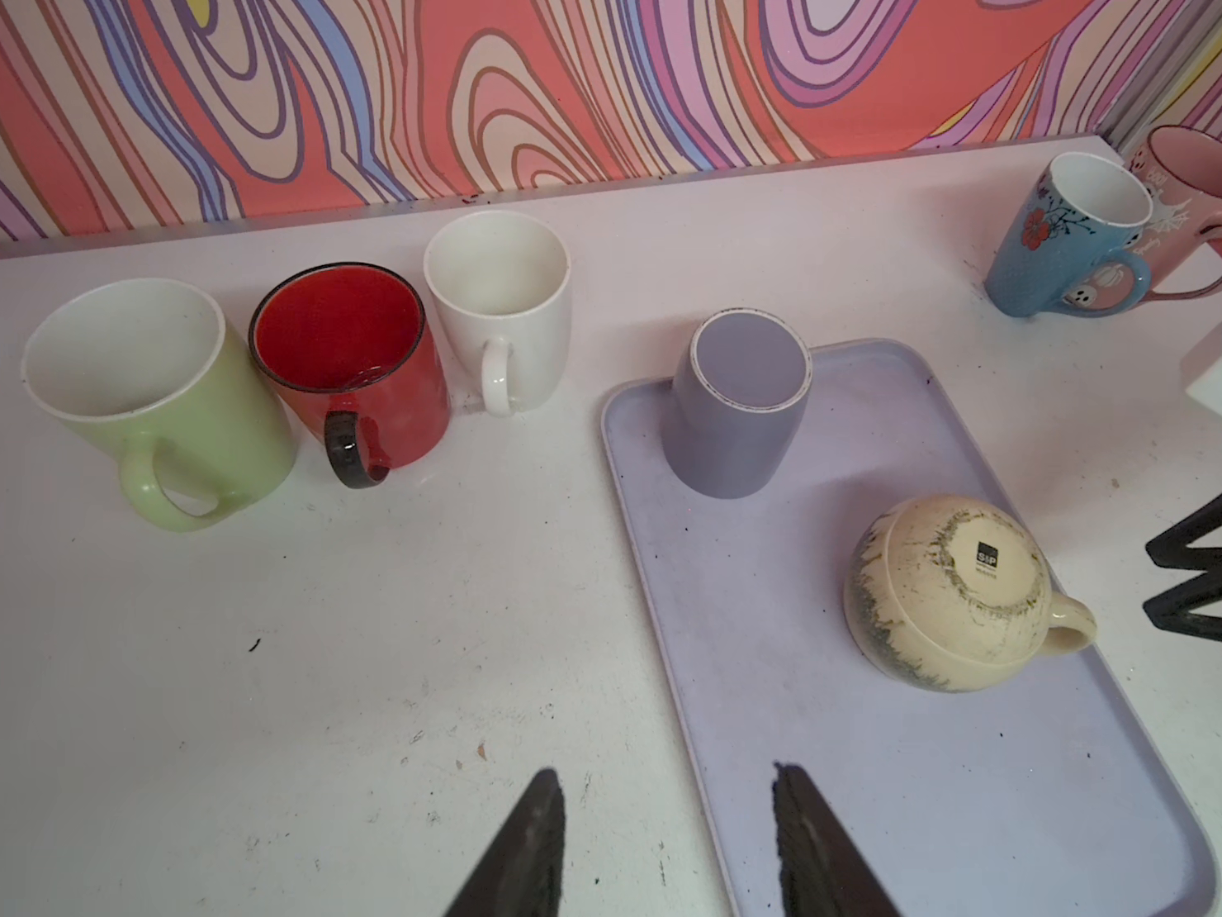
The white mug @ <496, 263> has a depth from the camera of 13.9in.
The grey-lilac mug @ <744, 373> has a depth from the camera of 12.7in.
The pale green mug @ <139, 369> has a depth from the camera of 11.8in.
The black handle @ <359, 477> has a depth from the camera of 11.6in.
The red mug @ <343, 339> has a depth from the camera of 14.0in.
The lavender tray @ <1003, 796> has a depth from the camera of 12.4in.
